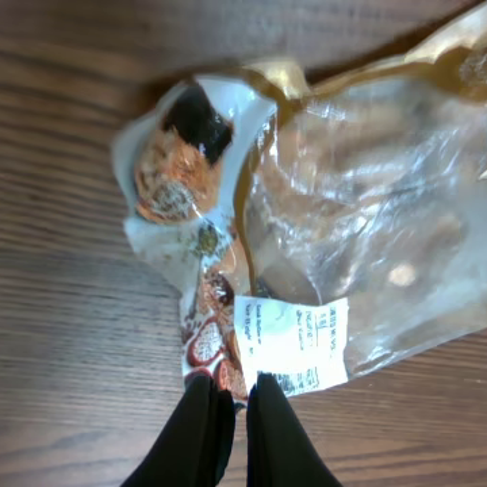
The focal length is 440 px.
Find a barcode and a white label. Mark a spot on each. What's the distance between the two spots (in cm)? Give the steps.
Barcode: at (299, 383), depth ≈ 16.2 cm
White label: at (291, 336), depth ≈ 15.2 cm
Gap in the image plane ≈ 2.0 cm
Depth gap = 16.2 − 15.2 = 1.0 cm
Distance = √(gap in the image plane² + depth gap²) = √(2.0² + 1.0²) = 2.2 cm
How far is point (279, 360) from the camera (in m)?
0.155
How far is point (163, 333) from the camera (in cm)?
18.8
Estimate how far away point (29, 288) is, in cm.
17.1
